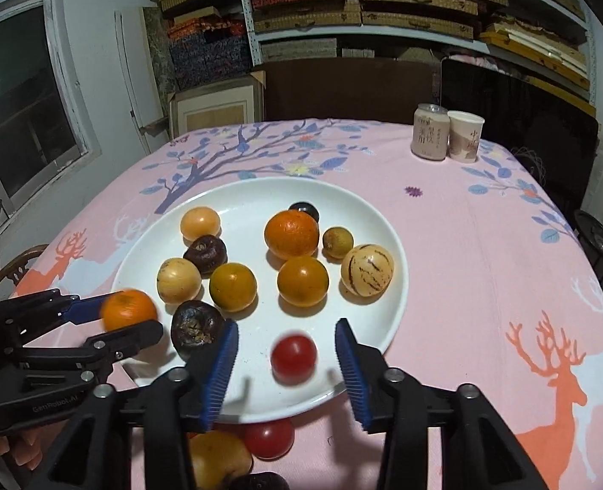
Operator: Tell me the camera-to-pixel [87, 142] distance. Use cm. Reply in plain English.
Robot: Around 97.6 centimetres.
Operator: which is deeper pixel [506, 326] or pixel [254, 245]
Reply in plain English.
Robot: Pixel [254, 245] is further.
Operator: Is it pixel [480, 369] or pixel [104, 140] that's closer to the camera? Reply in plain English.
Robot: Pixel [480, 369].
